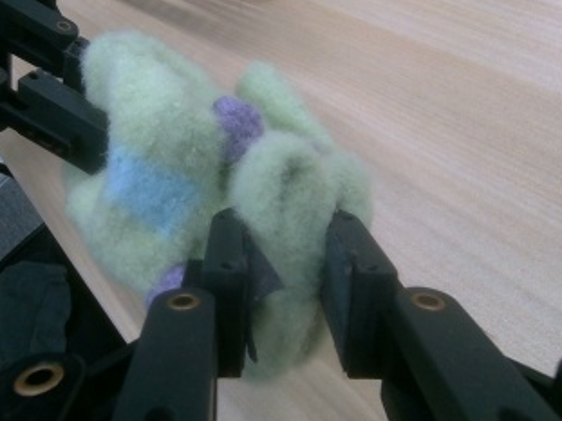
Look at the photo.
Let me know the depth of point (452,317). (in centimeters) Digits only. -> 6.8
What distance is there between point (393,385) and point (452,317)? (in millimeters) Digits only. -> 17
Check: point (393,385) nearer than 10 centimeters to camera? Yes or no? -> yes
